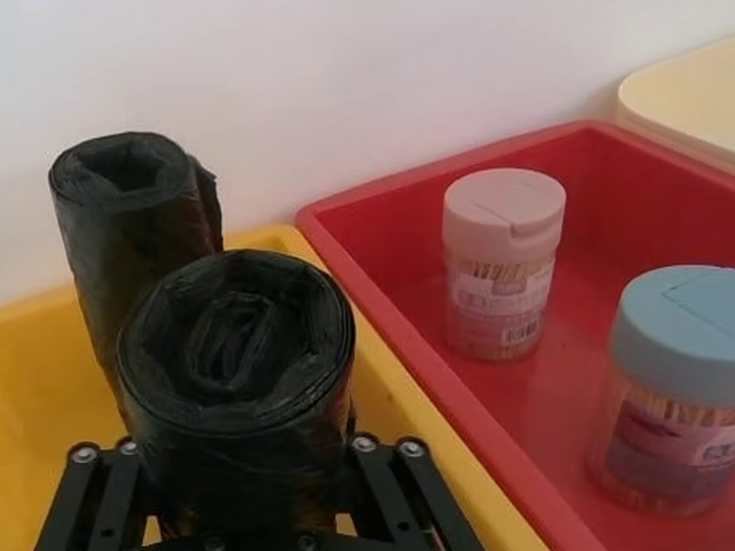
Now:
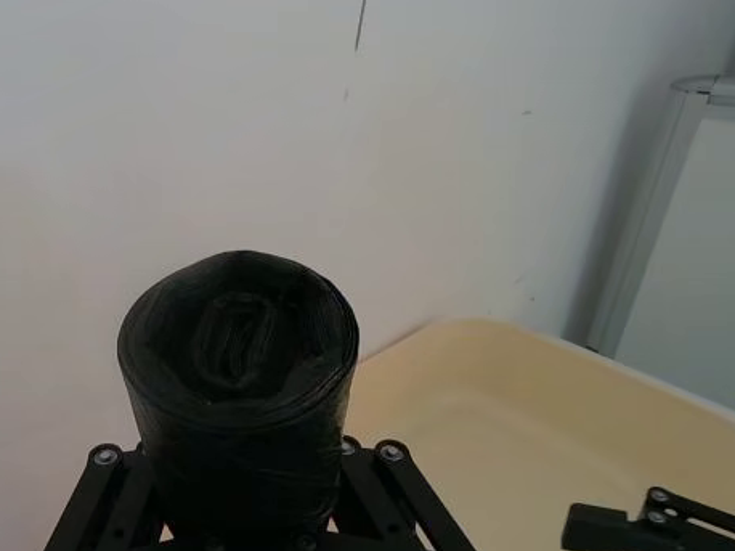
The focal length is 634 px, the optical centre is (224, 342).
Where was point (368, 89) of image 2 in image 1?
out of view
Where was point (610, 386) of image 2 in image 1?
out of view
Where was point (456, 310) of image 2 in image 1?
out of view
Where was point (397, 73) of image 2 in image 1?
out of view
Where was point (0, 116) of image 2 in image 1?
out of view
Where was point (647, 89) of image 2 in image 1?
out of view
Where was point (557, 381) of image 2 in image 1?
out of view
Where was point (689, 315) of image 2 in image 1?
out of view
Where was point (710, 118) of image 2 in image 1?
out of view
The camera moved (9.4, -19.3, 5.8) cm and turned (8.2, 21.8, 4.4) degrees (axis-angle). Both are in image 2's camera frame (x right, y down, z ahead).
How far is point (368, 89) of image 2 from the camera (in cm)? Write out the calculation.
Same point in image 1: out of view, so can't triangulate
Depth ≈ 36.3 cm
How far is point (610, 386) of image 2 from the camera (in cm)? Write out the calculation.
Same point in image 1: out of view, so can't triangulate
Depth ≈ 48.7 cm
